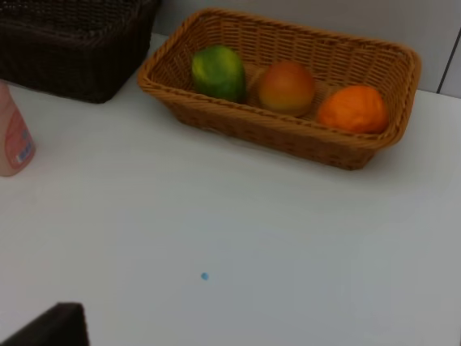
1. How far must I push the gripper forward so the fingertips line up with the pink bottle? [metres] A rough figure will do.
0.38 metres
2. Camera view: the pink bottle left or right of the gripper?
Left
